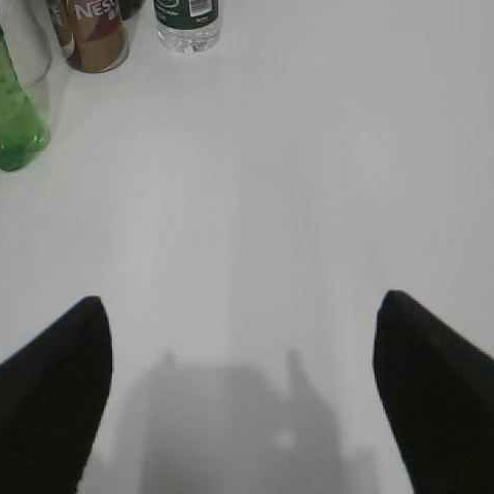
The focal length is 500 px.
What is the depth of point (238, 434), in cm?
26.6
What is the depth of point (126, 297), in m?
0.31
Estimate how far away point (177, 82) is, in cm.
41.5
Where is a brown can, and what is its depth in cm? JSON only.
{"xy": [96, 31], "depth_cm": 39.2}
